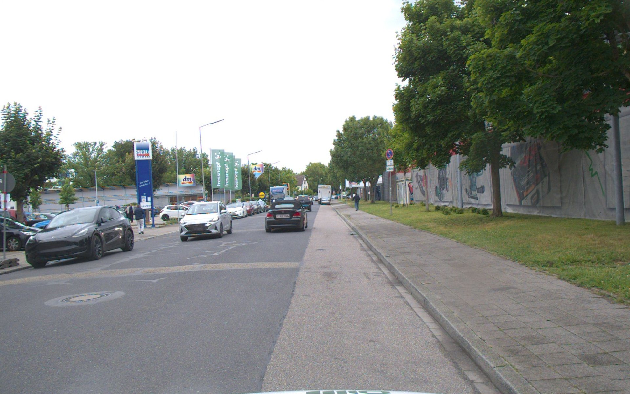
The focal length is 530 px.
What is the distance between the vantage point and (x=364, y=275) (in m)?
10.3

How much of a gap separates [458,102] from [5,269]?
15.5m

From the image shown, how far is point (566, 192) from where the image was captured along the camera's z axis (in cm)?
1930

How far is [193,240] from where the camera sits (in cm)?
2117

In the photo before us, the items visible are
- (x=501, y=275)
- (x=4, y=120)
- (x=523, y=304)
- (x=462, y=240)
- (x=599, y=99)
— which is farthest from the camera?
(x=4, y=120)

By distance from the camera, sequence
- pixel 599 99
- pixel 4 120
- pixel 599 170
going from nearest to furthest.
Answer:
pixel 599 99
pixel 599 170
pixel 4 120

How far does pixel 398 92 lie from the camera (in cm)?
2046

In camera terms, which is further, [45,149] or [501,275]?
[45,149]

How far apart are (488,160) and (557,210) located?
362cm

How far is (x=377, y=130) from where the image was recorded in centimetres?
6302

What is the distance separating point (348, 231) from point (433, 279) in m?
14.9

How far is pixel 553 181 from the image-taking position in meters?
20.3

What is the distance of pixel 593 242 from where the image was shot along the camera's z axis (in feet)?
35.5

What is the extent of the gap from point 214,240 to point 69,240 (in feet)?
19.7

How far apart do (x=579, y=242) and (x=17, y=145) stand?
81.8 feet

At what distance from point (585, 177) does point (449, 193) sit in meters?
19.1

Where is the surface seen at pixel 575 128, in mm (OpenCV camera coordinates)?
(5471, -1328, 11370)

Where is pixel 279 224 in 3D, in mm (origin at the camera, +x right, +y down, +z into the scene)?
(-1749, 1246, 22542)

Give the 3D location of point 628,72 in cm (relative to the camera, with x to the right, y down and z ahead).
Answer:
(626, -234, 1076)

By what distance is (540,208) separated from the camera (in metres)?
21.6

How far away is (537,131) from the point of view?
11.6m

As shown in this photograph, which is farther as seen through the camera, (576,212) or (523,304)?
(576,212)

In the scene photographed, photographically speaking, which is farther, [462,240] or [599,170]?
[599,170]
